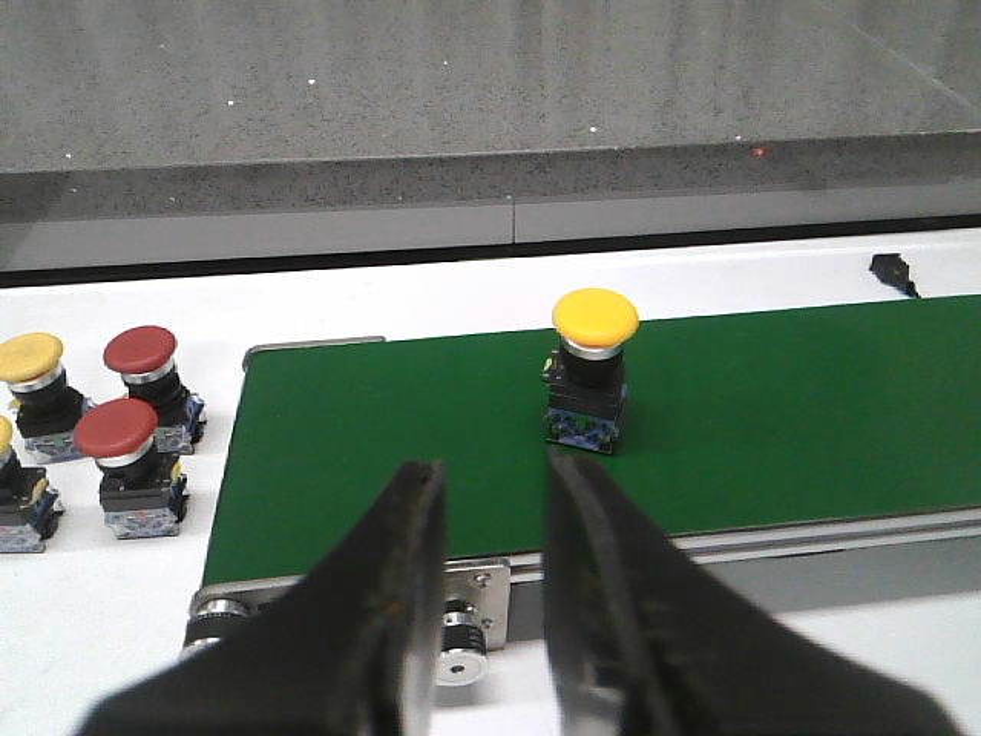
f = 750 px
In an upside-down mirrored copy of this picture, flipped only top to bottom, which half holds the red button @ [141, 348]: right or left?
(a) right
(b) left
-> (b)
Does a tool sliding straight from the yellow round-capped button @ [593, 318] to the red button @ [141, 348] move toward the image's right edge?
(a) yes
(b) no
-> (b)
